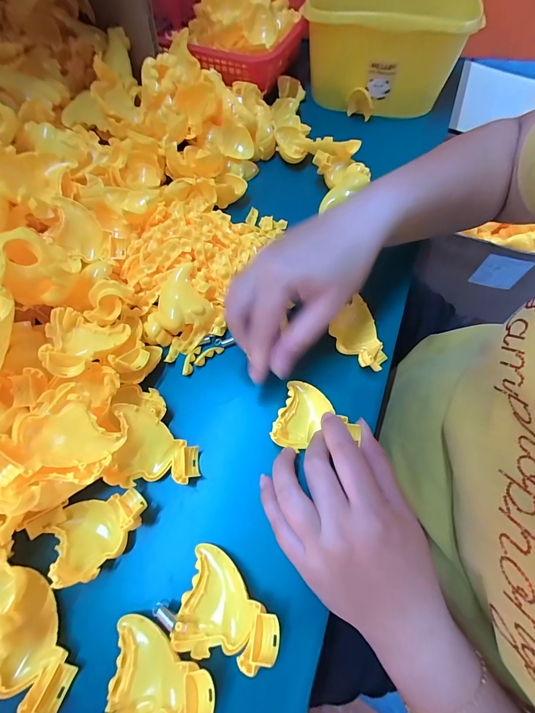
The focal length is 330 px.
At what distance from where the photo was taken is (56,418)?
226mm

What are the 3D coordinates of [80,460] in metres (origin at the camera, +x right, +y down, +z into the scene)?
(-0.126, 0.070, 0.221)

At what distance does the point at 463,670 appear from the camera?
0.196 meters

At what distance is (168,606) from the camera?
0.716 ft

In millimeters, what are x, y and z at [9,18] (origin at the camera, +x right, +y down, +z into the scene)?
(-296, -389, 378)

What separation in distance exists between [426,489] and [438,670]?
11.4cm

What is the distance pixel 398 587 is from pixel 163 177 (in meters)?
0.433

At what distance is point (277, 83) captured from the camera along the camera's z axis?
1.544 feet

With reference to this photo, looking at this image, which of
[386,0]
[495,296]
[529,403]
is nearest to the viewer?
[529,403]

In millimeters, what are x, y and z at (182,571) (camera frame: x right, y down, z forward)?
(-59, 151, 231)

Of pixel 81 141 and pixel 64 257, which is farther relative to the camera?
pixel 81 141

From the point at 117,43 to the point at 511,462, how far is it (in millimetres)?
583

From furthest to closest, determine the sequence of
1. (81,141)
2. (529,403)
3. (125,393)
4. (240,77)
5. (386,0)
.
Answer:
(386,0)
(240,77)
(81,141)
(125,393)
(529,403)

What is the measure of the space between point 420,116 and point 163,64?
13.84 inches

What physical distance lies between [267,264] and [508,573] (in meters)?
0.223

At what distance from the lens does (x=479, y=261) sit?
30.74 inches

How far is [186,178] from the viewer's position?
37.1cm

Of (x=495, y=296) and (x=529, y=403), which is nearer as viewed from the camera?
(x=529, y=403)

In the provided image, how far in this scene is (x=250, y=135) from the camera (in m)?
0.399

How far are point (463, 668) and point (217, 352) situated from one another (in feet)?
0.895

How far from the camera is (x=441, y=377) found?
0.334 m

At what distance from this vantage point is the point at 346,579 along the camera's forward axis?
0.198m

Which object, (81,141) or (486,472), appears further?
(81,141)
